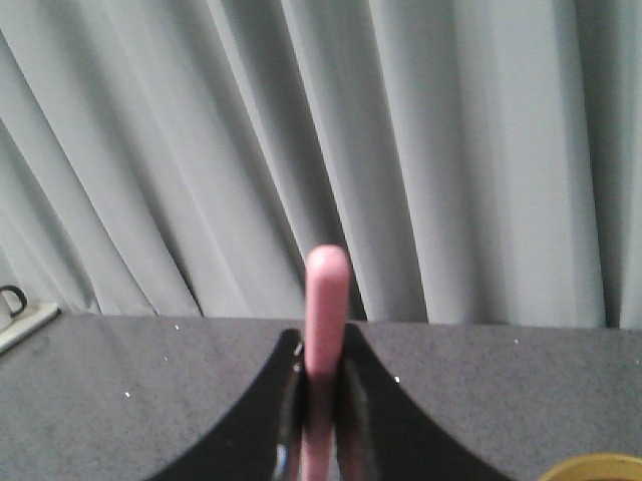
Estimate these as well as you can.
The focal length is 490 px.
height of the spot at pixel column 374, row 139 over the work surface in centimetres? 23.0
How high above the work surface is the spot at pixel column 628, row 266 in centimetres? 6.7
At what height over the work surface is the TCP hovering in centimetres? 29.2
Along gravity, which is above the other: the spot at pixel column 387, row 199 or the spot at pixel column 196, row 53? spot at pixel column 196, row 53
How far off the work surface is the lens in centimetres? 36.5
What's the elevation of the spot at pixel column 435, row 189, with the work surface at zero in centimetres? 17.1
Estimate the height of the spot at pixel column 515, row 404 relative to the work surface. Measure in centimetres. 0.0
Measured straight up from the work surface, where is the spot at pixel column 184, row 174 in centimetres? 23.8
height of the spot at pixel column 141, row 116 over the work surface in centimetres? 31.8
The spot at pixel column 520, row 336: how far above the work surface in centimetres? 0.0
